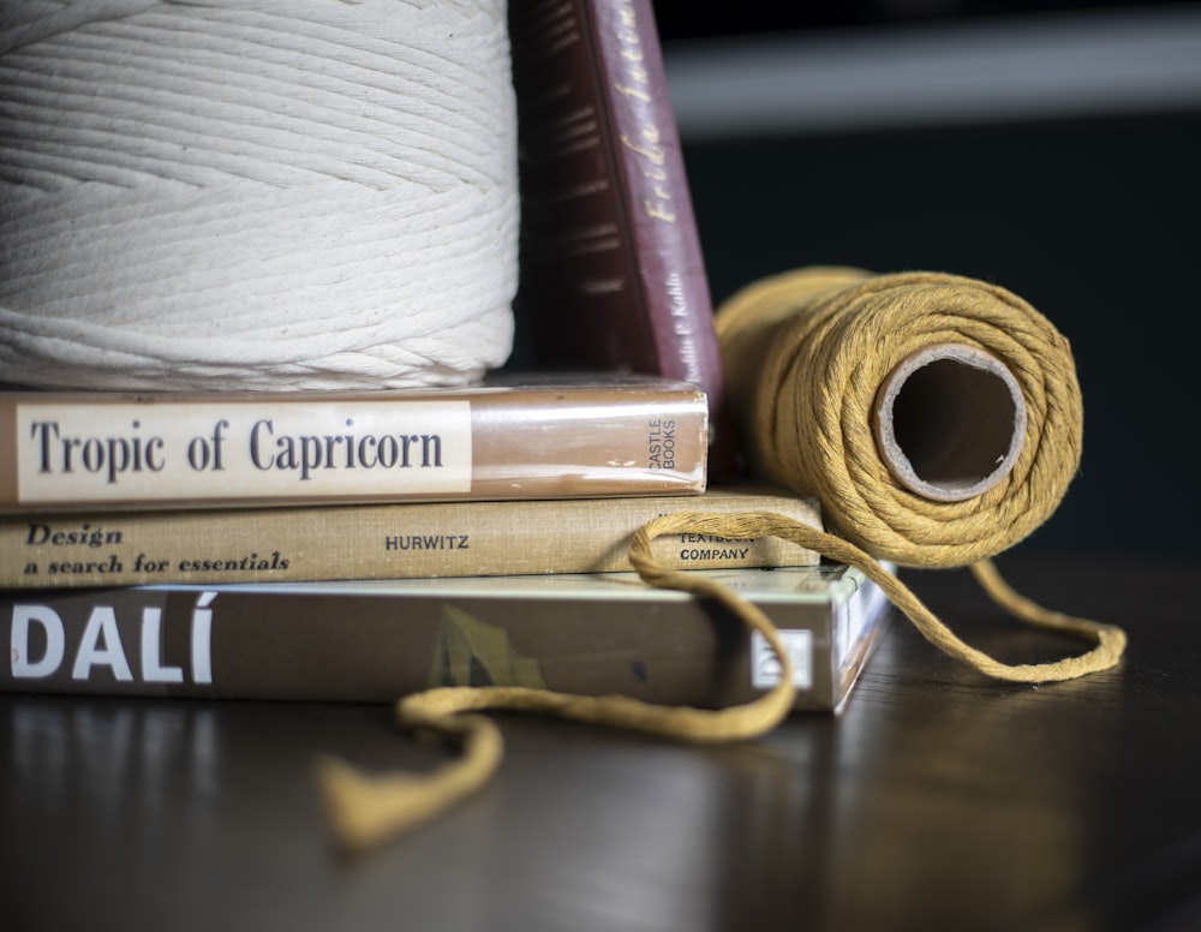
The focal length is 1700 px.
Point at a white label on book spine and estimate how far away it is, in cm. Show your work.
Position in the image: (240, 449)
Edge pixels: (17, 453), (471, 446)
Span in the image = sqrt((471 - 17)^2 + (453 - 446)^2) = 454 px
Actual span ≈ 10.2 cm
Depth = focal length * actual span / span in the image = 1700 * 10.2 / 454 = 38.2 cm
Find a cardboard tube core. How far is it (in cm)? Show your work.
Position in the image: (950, 422)
Edge pixels: (933, 499), (966, 346)
Span in the image = sqrt((966 - 933)^2 + (499 - 346)^2) = 157 px
Actual span ≈ 3.8 cm
Depth = focal length * actual span / span in the image = 1700 * 3.8 / 157 = 41.1 cm
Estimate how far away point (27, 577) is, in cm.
38.1
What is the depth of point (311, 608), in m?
0.376
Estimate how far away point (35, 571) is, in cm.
38.1
